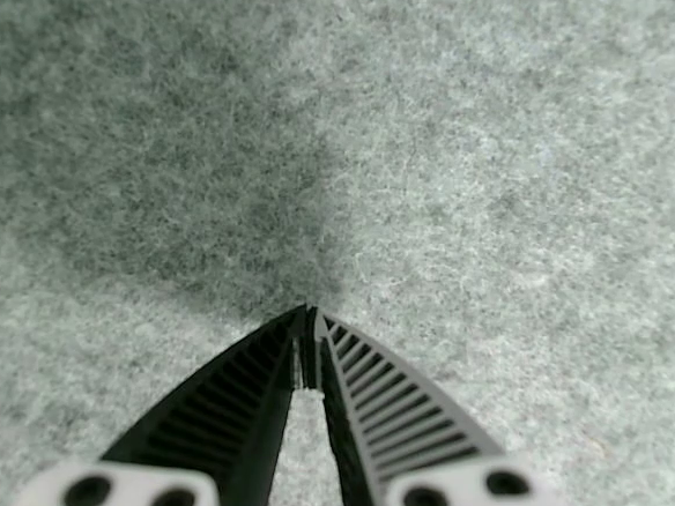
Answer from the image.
Depth-wise, how much farther is pixel <390, 321> than pixel <43, 183>?
=> 2.2 cm
What's the range from the camera to pixel <200, 210>?
=> 12.4 cm
Compute the depth of pixel <533, 490> in camera coordinates.
=> 7.4 cm
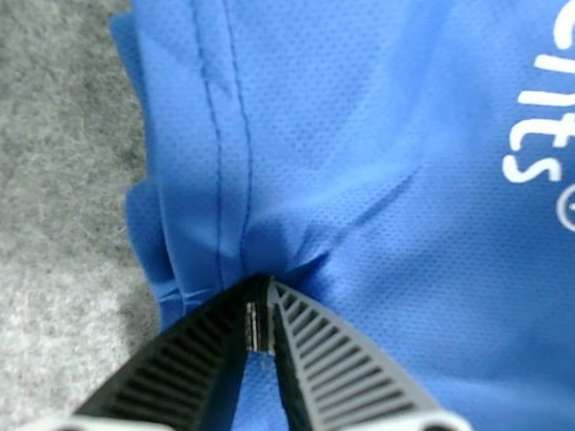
What's the range from the camera to pixel <158, 215>?
=> 12.1 cm
Compute the depth of pixel <433, 1> in camera coordinates.
=> 11.4 cm
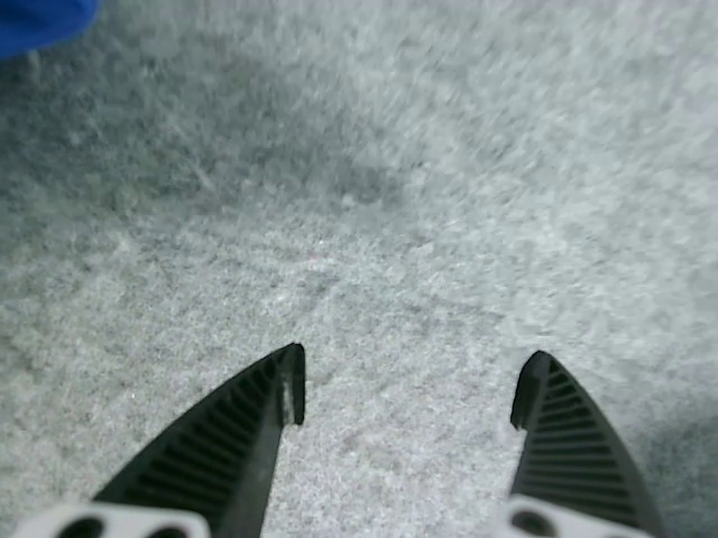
What's the range from the camera to pixel <472, 232>?
=> 17.5 cm
Compute the depth of pixel <586, 421> in camera coordinates.
=> 9.4 cm
